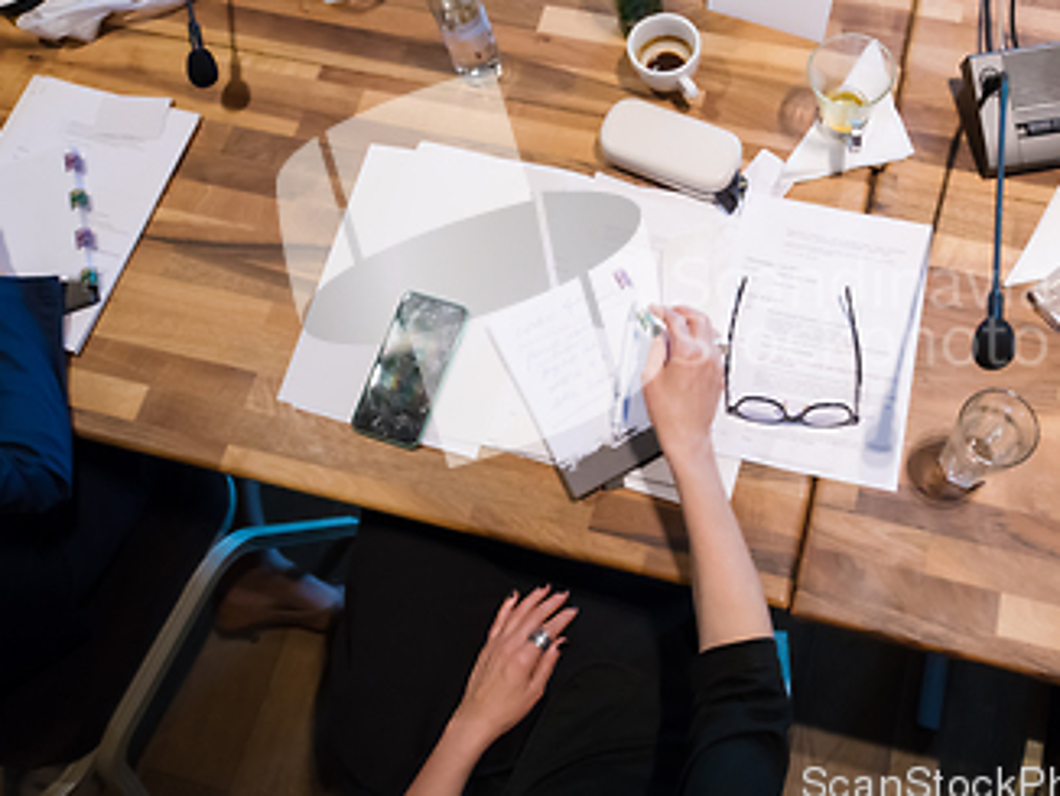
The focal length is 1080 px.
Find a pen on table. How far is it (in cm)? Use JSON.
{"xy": [629, 355], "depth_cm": 97.9}
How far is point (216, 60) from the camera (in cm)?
112.1
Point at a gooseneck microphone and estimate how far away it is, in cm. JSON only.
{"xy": [196, 40], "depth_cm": 110.0}
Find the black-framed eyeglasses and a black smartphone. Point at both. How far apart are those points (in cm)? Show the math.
Black-framed eyeglasses: at (778, 407), depth ≈ 95.0 cm
Black smartphone: at (408, 368), depth ≈ 97.8 cm
Gap across the image ≈ 33.5 cm
Depth gap = 97.8 − 95.0 = 2.8 cm
Total distance = √(gap across the image² + depth gap²) = √(33.5² + 2.8²) = 33.6 cm
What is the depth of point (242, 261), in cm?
103.6
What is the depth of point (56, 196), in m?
1.06
